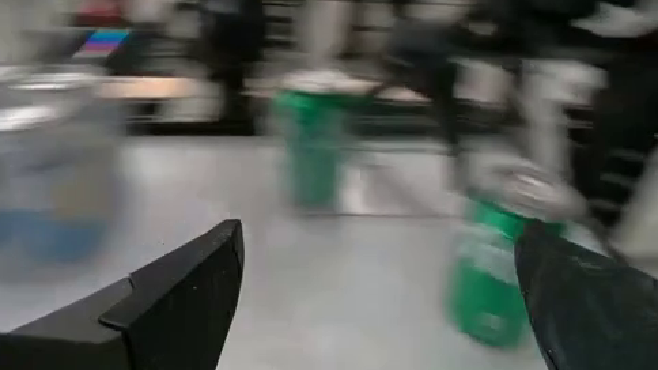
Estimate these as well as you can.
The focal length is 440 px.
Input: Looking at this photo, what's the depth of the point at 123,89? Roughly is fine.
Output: 61 cm
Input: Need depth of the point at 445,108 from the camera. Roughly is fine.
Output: 25 cm
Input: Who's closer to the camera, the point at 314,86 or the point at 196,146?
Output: the point at 314,86
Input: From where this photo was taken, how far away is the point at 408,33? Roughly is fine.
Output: 24 cm
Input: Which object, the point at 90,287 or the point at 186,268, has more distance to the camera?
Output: the point at 90,287
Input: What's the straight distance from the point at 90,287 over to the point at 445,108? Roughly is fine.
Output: 30 cm
